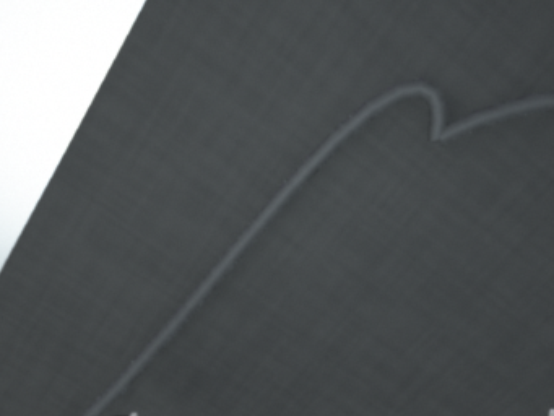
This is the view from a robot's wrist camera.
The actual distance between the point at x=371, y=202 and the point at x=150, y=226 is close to 2.2 in.
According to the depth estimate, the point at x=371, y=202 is 4.6 in from the camera.
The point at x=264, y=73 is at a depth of 4.4 in.
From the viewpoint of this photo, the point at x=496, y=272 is 4.7 in away.
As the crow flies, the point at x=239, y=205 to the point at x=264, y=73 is 1.2 in.
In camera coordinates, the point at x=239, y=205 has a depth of 4.8 in.
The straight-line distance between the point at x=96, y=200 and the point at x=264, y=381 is 2.5 in.
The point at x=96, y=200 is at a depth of 5.0 in.
